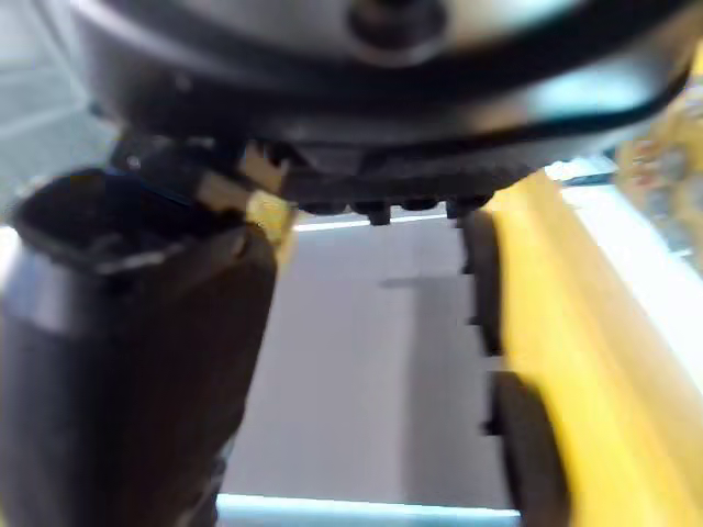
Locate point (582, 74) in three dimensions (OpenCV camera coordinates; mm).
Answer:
(30, -26, 44)

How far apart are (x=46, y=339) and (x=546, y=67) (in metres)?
0.076

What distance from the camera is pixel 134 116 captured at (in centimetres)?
5.3

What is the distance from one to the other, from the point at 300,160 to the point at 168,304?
34 millimetres

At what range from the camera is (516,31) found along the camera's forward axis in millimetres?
42

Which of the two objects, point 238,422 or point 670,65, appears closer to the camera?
point 670,65

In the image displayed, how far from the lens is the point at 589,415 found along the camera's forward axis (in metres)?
0.130

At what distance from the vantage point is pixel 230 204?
0.062m

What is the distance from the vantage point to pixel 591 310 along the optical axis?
11.6cm

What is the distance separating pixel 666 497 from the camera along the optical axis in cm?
8.5

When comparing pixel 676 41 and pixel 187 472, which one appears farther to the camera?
pixel 187 472

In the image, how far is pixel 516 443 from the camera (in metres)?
0.185

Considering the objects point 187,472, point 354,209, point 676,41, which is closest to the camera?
point 676,41

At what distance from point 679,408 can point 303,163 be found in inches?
4.83

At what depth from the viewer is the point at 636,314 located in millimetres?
113

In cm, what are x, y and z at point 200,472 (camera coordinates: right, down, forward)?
(-3.1, 4.1, 6.7)

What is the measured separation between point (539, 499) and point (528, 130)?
0.222 metres

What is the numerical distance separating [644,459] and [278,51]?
0.427ft

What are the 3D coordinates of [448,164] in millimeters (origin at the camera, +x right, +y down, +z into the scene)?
(17, -20, 63)

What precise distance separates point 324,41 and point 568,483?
9.48 inches

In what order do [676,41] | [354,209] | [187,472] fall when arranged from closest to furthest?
1. [676,41]
2. [187,472]
3. [354,209]

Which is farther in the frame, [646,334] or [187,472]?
[646,334]

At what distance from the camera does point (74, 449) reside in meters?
0.048
